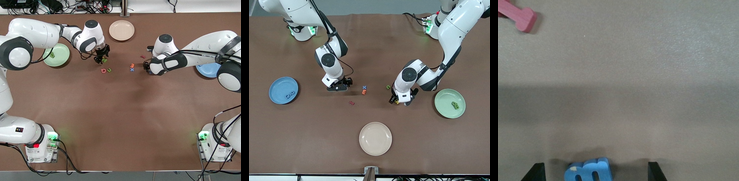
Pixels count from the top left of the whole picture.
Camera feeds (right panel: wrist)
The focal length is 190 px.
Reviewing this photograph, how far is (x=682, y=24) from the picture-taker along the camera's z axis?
0.144 metres

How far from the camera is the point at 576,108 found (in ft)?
0.483

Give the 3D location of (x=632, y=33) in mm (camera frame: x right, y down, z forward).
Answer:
(10, -42, 144)

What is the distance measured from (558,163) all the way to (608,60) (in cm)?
9.3

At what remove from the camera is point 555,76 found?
14.5cm

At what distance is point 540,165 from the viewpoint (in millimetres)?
138

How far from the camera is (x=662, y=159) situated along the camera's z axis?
151mm

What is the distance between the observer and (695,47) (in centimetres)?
14.5

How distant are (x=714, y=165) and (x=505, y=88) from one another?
0.177 meters

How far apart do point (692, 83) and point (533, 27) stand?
12.7 cm

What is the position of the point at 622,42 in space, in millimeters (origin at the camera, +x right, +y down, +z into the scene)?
(3, -36, 144)

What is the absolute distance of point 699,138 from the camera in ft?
0.494

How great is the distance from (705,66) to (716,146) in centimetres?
6.4

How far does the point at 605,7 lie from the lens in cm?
14.2

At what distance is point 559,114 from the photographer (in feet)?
0.483

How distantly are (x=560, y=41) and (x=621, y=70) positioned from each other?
0.052m

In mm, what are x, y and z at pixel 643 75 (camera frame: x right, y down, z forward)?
(19, -12, 146)

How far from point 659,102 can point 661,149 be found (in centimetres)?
3.8
